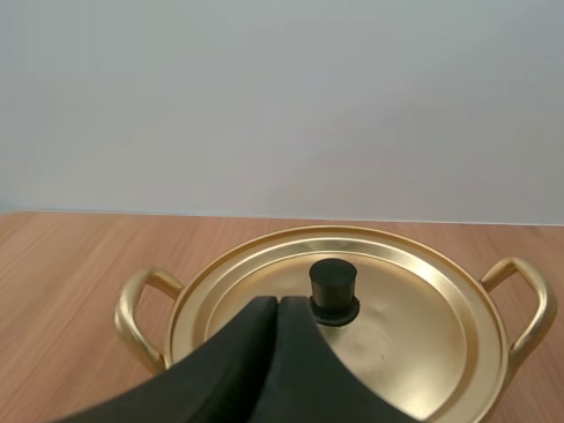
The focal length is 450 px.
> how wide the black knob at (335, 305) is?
0.020 metres
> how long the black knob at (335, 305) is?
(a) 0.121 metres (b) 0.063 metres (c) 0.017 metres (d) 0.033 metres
d
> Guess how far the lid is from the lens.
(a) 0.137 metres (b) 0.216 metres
b
